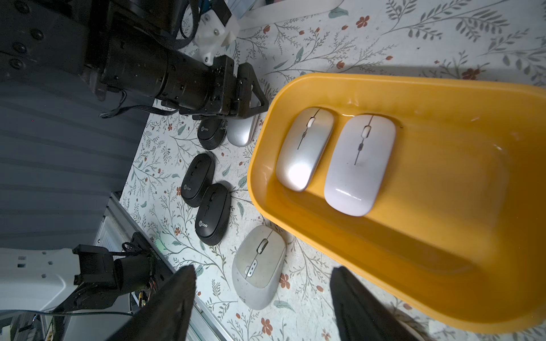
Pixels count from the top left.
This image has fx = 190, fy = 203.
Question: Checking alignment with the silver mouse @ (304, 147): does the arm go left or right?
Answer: right

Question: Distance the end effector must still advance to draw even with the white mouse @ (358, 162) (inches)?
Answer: 5.2 in

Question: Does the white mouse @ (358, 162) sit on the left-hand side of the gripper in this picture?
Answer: no

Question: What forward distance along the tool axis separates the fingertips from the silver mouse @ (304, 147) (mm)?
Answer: 172 mm

